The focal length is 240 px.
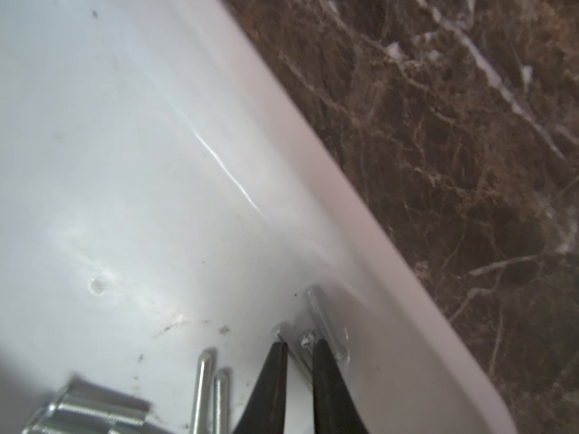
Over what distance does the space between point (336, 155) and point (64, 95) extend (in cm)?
10.3

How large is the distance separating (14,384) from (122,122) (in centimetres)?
10.1

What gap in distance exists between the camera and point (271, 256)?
0.344ft

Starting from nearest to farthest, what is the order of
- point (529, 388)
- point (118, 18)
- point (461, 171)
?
point (118, 18) → point (461, 171) → point (529, 388)

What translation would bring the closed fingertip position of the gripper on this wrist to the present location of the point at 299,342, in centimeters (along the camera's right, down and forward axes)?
(0.1, 0.2, 1.5)

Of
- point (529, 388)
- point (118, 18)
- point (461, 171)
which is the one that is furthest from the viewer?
point (529, 388)

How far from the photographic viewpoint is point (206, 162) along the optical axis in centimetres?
9.7

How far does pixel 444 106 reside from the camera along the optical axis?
4.42 inches

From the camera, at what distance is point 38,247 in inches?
3.61

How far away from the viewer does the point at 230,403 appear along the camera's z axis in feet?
0.355

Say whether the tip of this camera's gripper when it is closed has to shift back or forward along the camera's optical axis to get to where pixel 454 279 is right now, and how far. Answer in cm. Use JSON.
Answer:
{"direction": "forward", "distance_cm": 2.8}

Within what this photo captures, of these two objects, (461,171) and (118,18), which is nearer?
(118,18)

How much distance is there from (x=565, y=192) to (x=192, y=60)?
0.637ft

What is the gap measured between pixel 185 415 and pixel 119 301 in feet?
0.178

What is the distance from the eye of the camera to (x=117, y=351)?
0.099 m

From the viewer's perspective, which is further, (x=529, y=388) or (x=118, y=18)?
(x=529, y=388)

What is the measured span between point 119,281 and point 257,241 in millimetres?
55

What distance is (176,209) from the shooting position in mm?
97

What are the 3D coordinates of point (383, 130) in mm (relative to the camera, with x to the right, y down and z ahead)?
(43, -36, 109)

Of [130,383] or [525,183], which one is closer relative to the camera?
[130,383]

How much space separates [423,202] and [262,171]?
7.8cm

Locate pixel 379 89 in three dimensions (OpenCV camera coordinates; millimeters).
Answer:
(40, -53, 107)

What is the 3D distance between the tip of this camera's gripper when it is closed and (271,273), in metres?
0.032

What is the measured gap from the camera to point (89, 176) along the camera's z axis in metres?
0.092

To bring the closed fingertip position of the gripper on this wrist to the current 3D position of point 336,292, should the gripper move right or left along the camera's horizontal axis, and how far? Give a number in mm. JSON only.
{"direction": "right", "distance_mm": 18}

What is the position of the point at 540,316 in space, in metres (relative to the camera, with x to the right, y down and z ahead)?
(0.143, 0.053, 0.134)

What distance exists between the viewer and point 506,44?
4.47 inches
